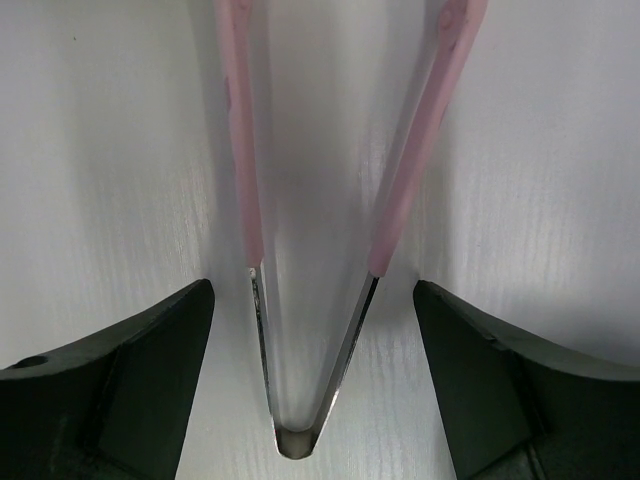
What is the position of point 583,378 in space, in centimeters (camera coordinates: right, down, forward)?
(4.1, 2.1, 6.1)

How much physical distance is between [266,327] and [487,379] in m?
0.090

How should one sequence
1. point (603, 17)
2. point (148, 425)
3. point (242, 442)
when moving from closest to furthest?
point (148, 425) < point (603, 17) < point (242, 442)

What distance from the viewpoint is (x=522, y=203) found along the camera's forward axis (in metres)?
0.144

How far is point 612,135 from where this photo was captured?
0.452 ft

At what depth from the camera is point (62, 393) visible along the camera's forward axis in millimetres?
63

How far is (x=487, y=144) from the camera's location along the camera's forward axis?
0.456 feet

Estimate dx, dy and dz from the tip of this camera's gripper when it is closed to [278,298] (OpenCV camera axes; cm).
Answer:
(-1.5, 0.2, 0.5)

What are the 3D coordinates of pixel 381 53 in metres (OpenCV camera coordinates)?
(0.020, -0.065, 0.132)

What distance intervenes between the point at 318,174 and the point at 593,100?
100 millimetres

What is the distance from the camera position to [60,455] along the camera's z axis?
0.065m

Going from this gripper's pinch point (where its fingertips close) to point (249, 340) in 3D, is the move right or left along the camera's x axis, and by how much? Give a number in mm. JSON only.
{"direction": "left", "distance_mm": 27}

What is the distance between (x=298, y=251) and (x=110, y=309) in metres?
0.080

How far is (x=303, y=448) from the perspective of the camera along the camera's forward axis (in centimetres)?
17.1

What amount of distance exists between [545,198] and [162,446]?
0.492 ft

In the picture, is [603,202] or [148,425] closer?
[148,425]

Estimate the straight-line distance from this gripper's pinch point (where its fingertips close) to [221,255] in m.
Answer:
0.039

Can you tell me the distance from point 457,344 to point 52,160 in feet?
0.501

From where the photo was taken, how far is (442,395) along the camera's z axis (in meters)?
0.124

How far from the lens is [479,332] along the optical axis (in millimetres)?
96

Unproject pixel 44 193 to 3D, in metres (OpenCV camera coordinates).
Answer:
(-0.104, -0.019, 0.144)

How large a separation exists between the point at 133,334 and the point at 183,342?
0.089ft

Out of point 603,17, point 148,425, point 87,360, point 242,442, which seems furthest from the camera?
point 242,442

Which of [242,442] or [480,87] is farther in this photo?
[242,442]

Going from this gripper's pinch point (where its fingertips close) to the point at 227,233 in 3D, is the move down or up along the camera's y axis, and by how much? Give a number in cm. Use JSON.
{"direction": "up", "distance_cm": 2.3}

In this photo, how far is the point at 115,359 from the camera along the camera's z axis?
0.262 feet
